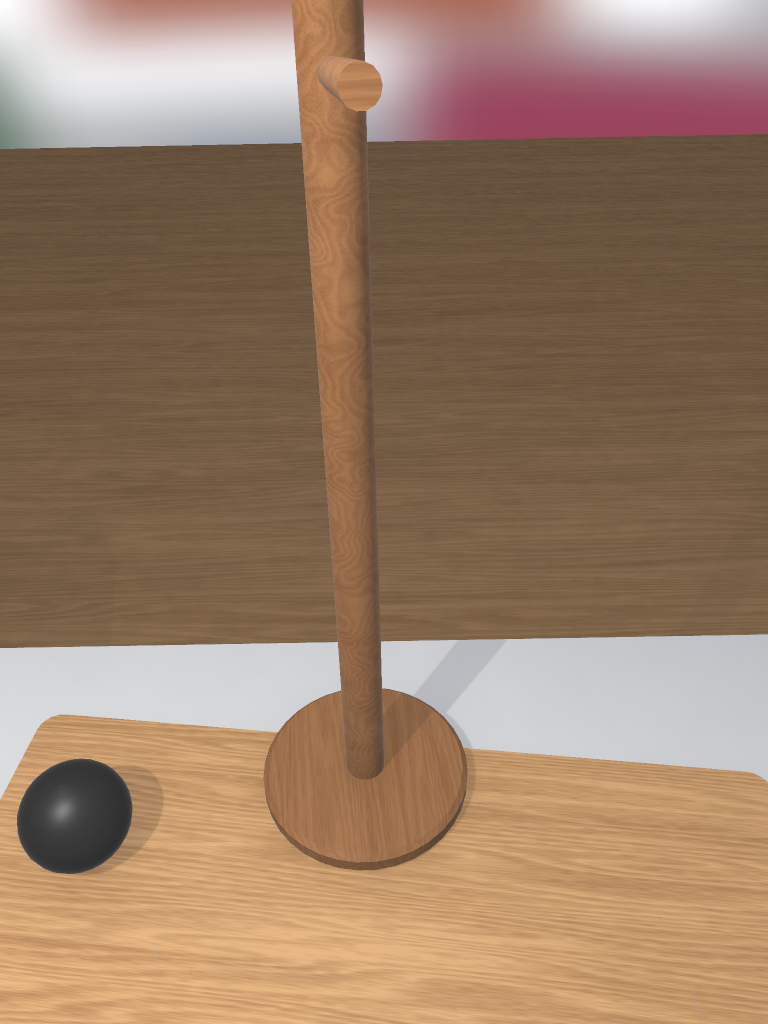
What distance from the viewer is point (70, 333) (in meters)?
2.739

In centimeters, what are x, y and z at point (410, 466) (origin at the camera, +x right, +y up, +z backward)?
(6.6, 11.4, -212.9)

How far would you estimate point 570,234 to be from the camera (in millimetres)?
3344

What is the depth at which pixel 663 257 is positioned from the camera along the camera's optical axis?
10.328ft

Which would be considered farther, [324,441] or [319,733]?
[319,733]

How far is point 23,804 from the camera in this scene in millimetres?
430

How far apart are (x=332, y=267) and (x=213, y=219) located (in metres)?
3.511

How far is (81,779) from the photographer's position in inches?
16.98

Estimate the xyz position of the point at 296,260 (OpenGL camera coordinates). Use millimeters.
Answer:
(-327, 939, -3183)

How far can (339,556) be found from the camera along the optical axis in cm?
37.6

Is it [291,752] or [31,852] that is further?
[291,752]

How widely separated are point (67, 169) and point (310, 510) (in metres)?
3.015

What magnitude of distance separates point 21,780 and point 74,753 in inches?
1.24

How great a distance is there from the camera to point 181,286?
301.4 centimetres

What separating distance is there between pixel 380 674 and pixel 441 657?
0.142 m

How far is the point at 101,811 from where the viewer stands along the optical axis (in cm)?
42.7

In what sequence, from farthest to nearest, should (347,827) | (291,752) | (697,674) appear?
(697,674) > (291,752) > (347,827)

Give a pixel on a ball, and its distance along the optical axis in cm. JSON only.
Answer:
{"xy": [74, 816], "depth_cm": 42.0}
